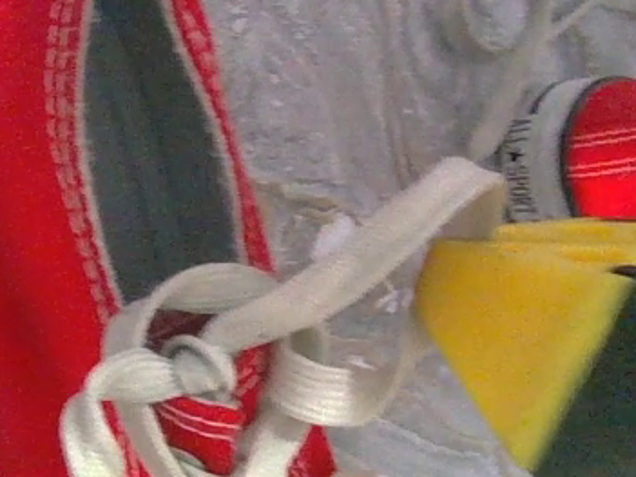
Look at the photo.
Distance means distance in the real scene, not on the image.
From the spot at pixel (502, 378) to the spot at pixel (620, 118) it is 0.152 m.
From the spot at pixel (44, 151) to the spot at pixel (171, 312) it is 0.033 m.
From the spot at pixel (410, 474) to the spot at pixel (269, 287) it is 0.146 m.
Weighing the spot at pixel (620, 118) against the spot at pixel (354, 374) for camera distance, the nearer is the spot at pixel (354, 374).
Relative to the camera, the spot at pixel (44, 151) sits at a depth of 0.111 m.
Relative to the camera, the spot at pixel (269, 287) sits at a depth of 0.118 m.
The depth offset of the spot at pixel (410, 474) relative to the spot at pixel (502, 378) is 0.120 m.
